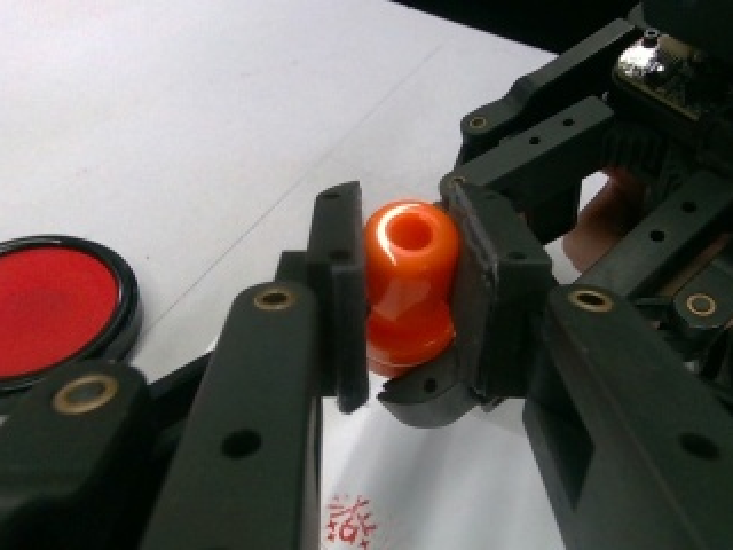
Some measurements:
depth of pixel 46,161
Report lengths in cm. 23.6 cm
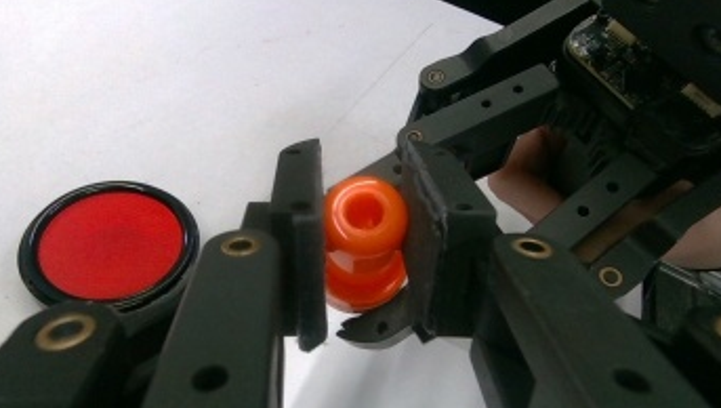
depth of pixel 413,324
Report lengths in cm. 11.0 cm
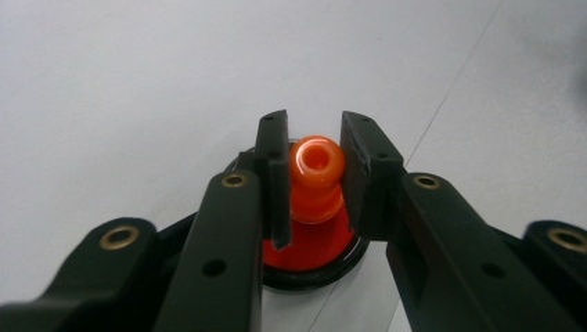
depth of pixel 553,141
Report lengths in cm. 17.8 cm
